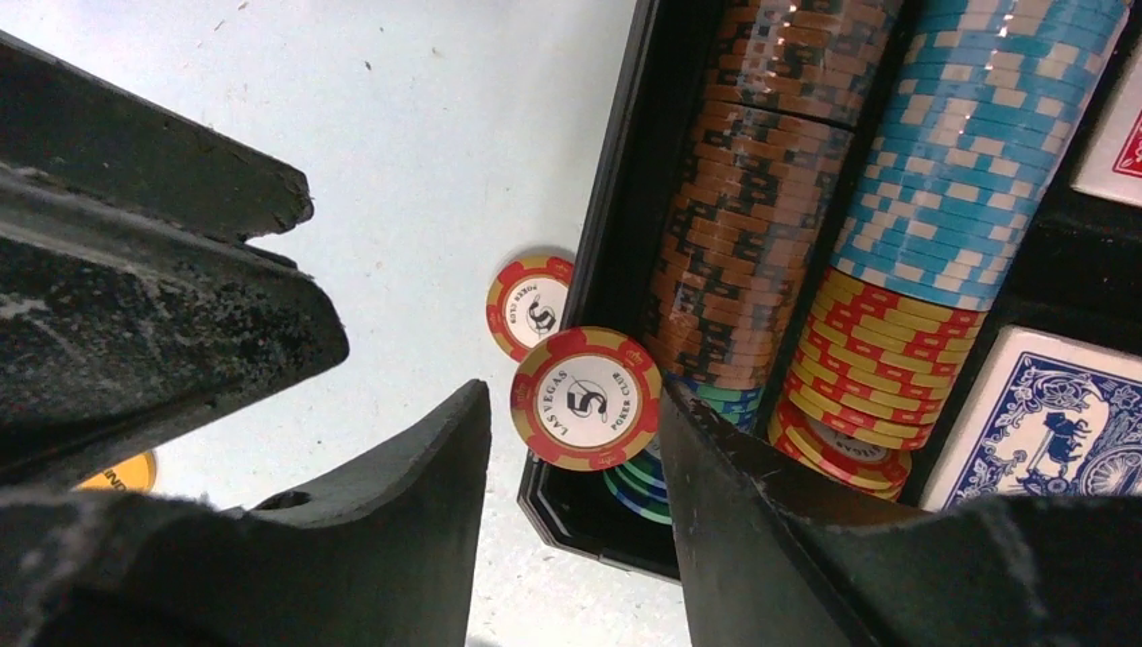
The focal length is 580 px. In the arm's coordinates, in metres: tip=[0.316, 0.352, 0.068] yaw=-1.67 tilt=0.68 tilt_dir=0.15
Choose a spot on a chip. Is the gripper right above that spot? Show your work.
Chip: at (589, 378)
Where the gripper would land: (573, 392)
Offset right in the image ≈ 0.005 m
Offset up in the image ≈ 0.004 m
Image right, in the arm's axes = (cos(yaw), sin(yaw)) = (cos(-1.67), sin(-1.67)) = (-0.099, -0.995)
Image up, in the arm's axes = (-sin(yaw), cos(yaw)) = (0.995, -0.099)
Move = offset right × image right + offset up × image up = 0.005 × (-0.099, -0.995) + 0.004 × (0.995, -0.099) = (0.003, -0.005) m
Target = tip + move = (0.316, 0.352) + (0.003, -0.005) = (0.319, 0.347) m
Distance to move = √(0.003² + (-0.005)²) = 0.006 m
Lined up (within 0.02 m)? 0.006 < 0.02, so yes
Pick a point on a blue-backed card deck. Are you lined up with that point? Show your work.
Blue-backed card deck: at (1044, 438)
Where the gripper would land: (573, 392)
Offset right in the image ≈ 0.126 m
Offset up in the image ≈ -0.015 m
Image right, in the arm's axes = (cos(yaw), sin(yaw)) = (cos(-1.67), sin(-1.67)) = (-0.099, -0.995)
Image up, in the arm's axes = (-sin(yaw), cos(yaw)) = (0.995, -0.099)
Move = offset right × image right + offset up × image up = 0.126 × (-0.099, -0.995) + (-0.015) × (0.995, -0.099) = (-0.027, -0.124) m
Target = tip + move = (0.316, 0.352) + (-0.027, -0.124) = (0.289, 0.228) m
Distance to move = √((-0.027)² + (-0.124)²) = 0.127 m
Lined up (within 0.02 m)? 0.127 ≥ 0.02, so no
